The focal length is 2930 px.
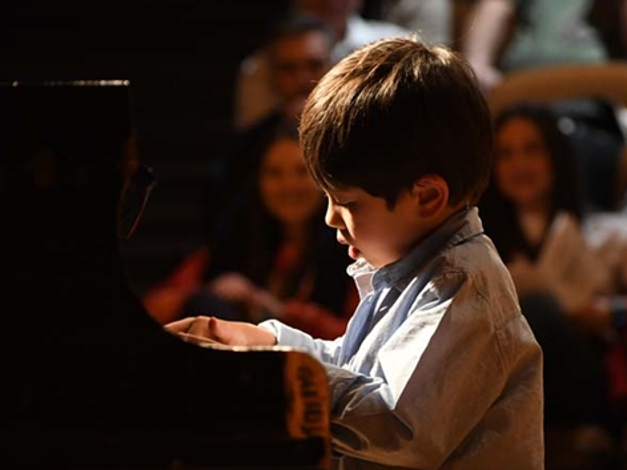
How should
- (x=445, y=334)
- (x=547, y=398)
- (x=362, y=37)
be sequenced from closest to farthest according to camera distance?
(x=445, y=334)
(x=547, y=398)
(x=362, y=37)

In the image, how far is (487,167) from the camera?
11.6 feet

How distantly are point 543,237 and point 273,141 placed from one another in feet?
3.17

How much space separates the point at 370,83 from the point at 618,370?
179 inches

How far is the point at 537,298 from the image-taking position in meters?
7.42

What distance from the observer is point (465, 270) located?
11.0ft

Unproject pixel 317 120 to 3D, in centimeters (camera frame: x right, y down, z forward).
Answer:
(0, -13, 341)

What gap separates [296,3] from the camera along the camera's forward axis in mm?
10615

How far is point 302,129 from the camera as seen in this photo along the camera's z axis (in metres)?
3.47

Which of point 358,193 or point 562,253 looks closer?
point 358,193

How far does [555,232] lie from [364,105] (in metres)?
4.83

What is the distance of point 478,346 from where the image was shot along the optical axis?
332 centimetres

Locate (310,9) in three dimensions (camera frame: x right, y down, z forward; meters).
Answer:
(-0.01, -0.79, 10.27)

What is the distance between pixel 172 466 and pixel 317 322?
4.62 metres

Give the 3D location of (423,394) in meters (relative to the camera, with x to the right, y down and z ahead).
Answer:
(0.12, 0.18, 3.23)

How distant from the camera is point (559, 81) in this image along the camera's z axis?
383 inches

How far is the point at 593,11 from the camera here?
10749mm

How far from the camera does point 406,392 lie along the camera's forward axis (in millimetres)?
3231

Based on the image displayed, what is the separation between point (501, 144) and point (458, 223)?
482 cm

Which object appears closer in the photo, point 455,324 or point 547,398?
point 455,324

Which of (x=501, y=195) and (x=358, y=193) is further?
(x=501, y=195)

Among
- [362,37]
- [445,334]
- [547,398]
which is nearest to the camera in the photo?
[445,334]

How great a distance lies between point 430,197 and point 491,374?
0.23 m
